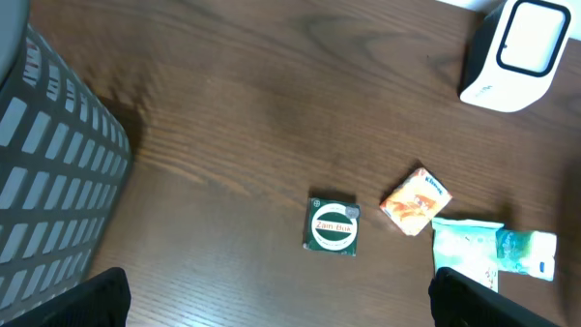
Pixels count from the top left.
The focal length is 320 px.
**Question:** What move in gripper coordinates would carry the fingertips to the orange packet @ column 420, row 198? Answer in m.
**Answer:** Right by 0.18m, down by 0.13m, forward by 0.27m.

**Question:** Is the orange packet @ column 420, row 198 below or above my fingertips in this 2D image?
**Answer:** Above.

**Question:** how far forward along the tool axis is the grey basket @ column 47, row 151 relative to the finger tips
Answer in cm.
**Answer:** 13cm.

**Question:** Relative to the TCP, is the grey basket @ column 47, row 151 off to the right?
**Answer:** Nope.

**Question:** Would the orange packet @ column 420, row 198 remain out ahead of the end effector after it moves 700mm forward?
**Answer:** Nope.

